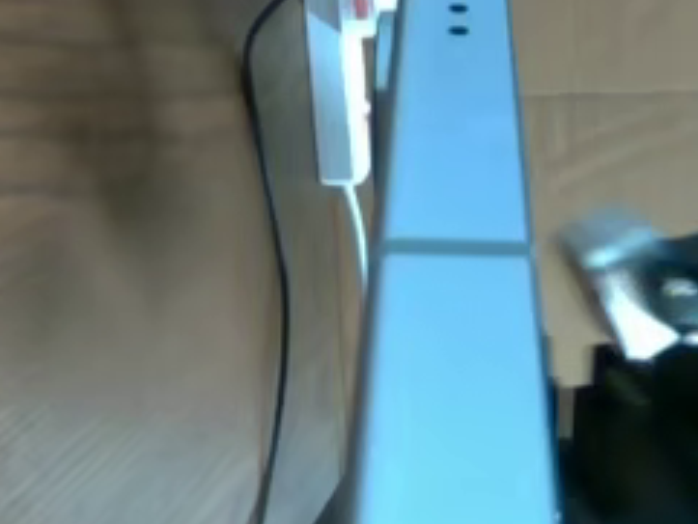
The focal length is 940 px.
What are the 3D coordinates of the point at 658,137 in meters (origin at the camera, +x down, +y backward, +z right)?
(-0.135, -0.988, 0.336)

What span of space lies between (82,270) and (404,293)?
0.956ft

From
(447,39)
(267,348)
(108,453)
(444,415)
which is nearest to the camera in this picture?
(444,415)

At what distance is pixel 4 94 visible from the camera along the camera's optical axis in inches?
11.88

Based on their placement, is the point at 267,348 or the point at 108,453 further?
the point at 267,348

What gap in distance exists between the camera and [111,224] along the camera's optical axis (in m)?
0.369

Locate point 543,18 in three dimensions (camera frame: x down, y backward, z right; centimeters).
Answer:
(-26.3, -98.7, 21.0)

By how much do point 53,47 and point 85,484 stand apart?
15.5 cm

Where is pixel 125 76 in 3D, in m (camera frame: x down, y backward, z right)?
(-0.074, -0.377, -0.088)

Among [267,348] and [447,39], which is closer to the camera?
[447,39]

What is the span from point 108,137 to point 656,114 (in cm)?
75.6

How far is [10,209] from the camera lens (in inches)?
12.00

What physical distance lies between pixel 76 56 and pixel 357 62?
1.071ft

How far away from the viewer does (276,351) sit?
559 millimetres

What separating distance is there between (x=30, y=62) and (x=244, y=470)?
26.5 centimetres

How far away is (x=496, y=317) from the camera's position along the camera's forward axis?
7.3cm

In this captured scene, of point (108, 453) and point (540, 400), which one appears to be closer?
point (540, 400)

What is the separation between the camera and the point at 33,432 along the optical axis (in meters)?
0.319

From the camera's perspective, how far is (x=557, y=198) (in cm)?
104.0

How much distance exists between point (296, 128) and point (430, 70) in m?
0.503

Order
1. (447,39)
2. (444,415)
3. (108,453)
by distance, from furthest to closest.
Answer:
(108,453), (447,39), (444,415)

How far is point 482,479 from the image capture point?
0.208 feet

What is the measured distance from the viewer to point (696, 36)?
94.6cm
